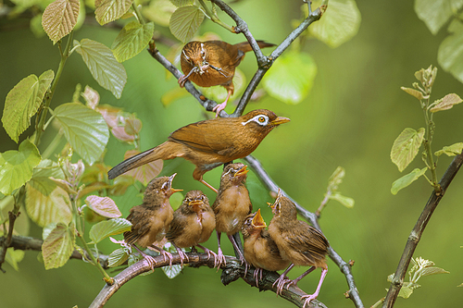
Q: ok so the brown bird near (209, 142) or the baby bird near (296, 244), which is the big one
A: the brown bird
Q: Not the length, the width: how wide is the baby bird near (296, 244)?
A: about 4.8 cm
